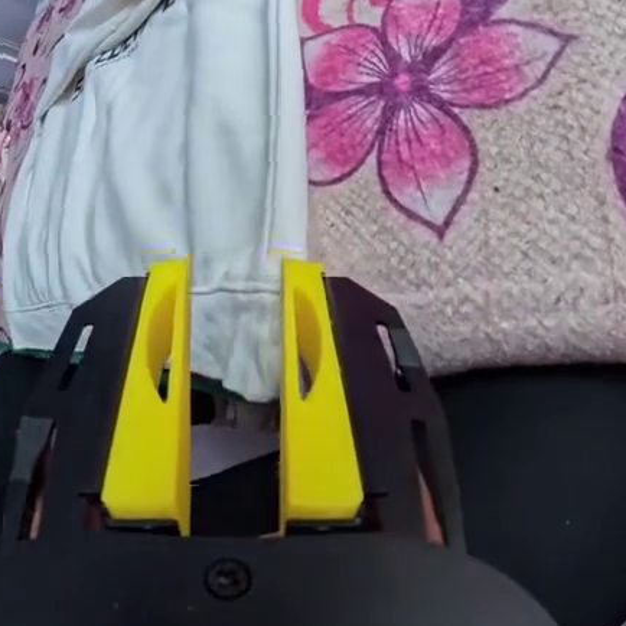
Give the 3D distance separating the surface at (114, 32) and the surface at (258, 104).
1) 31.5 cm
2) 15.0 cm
1
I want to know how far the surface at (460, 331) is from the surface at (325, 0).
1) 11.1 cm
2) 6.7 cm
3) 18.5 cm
3
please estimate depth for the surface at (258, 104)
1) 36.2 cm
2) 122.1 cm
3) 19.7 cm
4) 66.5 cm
3
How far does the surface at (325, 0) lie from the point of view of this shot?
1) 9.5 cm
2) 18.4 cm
2
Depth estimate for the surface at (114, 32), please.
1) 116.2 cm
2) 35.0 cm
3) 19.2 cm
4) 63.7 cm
2
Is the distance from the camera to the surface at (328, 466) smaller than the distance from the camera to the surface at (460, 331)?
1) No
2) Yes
2
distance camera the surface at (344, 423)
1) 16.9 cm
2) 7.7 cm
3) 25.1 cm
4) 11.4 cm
2
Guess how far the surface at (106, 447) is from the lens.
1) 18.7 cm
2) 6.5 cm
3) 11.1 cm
2
